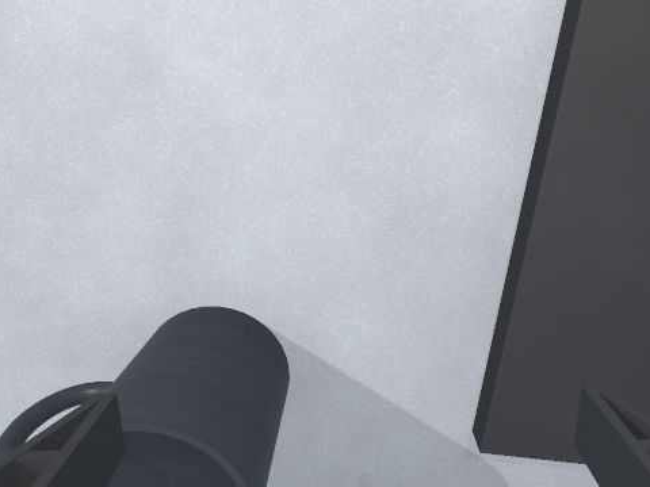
[INFO] the mug seen at [191, 398] distance from lens: 211 millimeters.
[INFO] pixel [547, 250] distance from lens: 254 millimeters.
[INFO] pixel [341, 29] distance from the mug seen at [191, 398]: 176 millimeters.
[INFO] pixel [352, 349] depth value: 297 millimeters.
[INFO] pixel [557, 230] depth value: 251 millimeters.
[INFO] lens-to-pixel [209, 346] distance: 250 millimeters.
